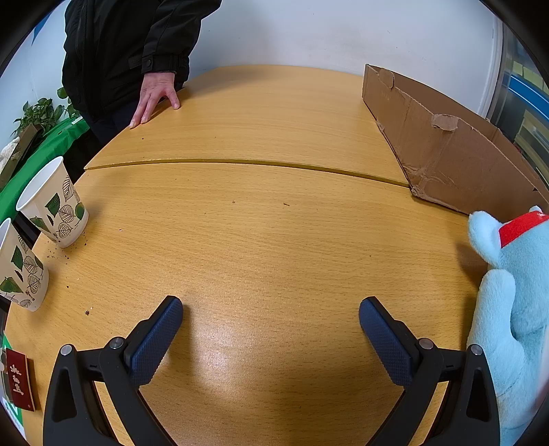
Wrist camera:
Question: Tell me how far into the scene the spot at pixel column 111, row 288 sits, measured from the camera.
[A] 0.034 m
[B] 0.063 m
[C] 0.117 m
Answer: C

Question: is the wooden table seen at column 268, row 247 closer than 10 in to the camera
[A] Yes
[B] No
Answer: A

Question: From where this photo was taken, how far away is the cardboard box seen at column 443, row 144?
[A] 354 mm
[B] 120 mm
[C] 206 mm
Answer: B

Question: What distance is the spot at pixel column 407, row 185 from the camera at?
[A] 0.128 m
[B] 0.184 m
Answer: B

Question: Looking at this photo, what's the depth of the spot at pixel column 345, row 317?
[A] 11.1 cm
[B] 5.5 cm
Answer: A

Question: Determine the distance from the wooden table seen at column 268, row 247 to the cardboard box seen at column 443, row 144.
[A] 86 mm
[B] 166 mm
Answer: B

